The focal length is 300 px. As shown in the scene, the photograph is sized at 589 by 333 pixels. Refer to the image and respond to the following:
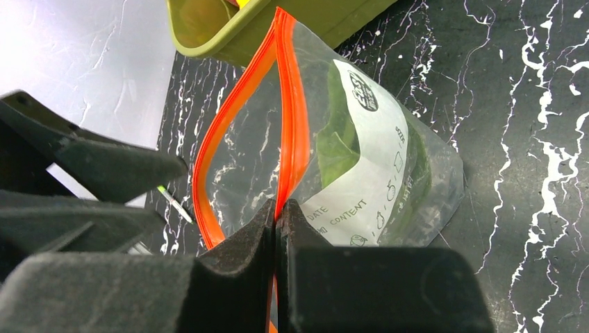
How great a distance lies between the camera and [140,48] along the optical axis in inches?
26.08

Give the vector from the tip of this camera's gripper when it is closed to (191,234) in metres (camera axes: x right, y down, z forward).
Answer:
(-0.191, 0.108, 0.428)

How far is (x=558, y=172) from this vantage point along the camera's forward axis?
258 mm

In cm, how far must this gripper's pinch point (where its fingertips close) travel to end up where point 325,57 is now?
8.3

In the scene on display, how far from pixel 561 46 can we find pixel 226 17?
41.5 centimetres

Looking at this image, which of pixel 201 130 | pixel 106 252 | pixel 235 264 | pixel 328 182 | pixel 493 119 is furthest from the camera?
pixel 201 130

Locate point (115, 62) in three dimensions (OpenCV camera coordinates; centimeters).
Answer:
(-38.0, -22.7, 63.2)

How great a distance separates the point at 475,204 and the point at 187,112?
54.6cm

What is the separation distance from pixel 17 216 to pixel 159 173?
83mm

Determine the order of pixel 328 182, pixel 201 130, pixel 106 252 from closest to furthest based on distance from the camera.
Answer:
pixel 328 182 → pixel 106 252 → pixel 201 130

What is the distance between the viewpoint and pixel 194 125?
611 millimetres

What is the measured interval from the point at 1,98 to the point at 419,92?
36.1cm

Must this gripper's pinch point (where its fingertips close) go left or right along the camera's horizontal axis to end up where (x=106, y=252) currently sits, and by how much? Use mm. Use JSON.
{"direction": "left", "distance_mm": 98}

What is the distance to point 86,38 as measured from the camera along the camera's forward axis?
58.7 centimetres

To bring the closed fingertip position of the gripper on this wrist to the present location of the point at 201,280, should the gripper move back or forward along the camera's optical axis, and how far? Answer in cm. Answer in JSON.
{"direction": "back", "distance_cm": 10.8}

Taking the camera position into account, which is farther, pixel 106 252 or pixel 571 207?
pixel 571 207

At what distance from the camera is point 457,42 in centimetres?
32.0

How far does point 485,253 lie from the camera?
0.28 meters

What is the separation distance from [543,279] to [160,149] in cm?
69.2

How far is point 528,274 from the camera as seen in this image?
10.36 inches

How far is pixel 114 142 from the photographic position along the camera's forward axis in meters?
0.21

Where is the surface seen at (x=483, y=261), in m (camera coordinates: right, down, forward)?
(0.180, 0.088, 0.285)

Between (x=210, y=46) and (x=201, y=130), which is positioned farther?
(x=201, y=130)

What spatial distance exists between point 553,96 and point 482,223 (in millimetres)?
130

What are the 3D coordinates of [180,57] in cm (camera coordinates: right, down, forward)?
(-25.6, -25.1, 67.3)

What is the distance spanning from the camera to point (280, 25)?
157mm

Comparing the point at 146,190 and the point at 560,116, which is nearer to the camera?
the point at 146,190
